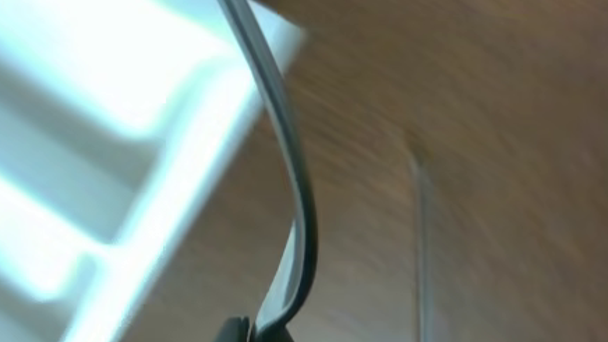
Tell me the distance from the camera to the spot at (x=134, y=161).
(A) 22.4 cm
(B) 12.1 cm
(A) 22.4 cm
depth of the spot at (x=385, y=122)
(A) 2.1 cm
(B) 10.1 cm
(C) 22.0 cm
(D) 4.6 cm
(C) 22.0 cm
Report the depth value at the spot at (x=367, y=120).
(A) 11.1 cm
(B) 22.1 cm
(B) 22.1 cm
